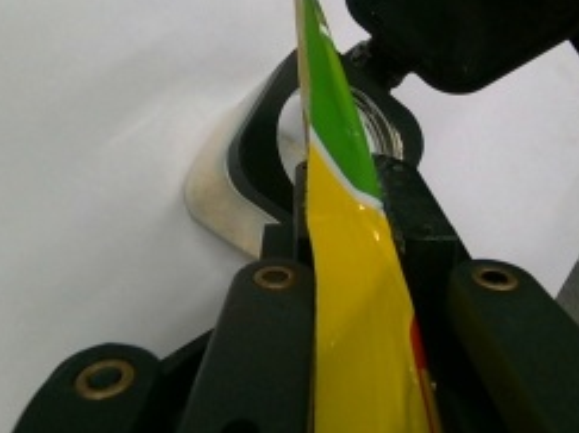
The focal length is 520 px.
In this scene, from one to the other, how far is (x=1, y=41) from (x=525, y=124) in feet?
1.13

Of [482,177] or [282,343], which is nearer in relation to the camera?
[282,343]

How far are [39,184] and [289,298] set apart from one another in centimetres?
19.6

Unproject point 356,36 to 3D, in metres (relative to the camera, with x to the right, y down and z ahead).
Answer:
(0.043, -0.115, 0.324)

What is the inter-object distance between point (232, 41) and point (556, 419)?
26.9cm

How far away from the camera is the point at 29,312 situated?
0.22 metres

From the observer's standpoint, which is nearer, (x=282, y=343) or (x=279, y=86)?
(x=282, y=343)

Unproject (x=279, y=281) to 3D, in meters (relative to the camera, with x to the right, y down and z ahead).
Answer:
(-0.001, 0.010, 0.078)

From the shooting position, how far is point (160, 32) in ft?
0.88

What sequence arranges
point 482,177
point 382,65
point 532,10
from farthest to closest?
point 482,177, point 382,65, point 532,10

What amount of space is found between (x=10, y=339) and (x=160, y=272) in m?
0.07

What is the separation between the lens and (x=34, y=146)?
0.23 meters

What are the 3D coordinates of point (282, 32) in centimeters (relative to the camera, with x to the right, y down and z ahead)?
(-0.4, -10.9, 30.1)

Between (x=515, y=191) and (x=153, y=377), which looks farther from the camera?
(x=515, y=191)

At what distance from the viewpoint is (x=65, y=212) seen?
0.771ft

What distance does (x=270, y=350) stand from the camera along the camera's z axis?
63 mm

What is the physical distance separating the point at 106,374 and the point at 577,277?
1547 mm

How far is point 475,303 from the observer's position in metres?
0.07

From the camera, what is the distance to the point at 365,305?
0.08 meters

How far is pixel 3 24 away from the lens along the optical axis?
0.23 meters

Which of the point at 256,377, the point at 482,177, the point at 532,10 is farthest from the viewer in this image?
the point at 482,177

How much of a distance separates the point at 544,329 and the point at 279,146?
145 millimetres

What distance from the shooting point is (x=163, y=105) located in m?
0.26
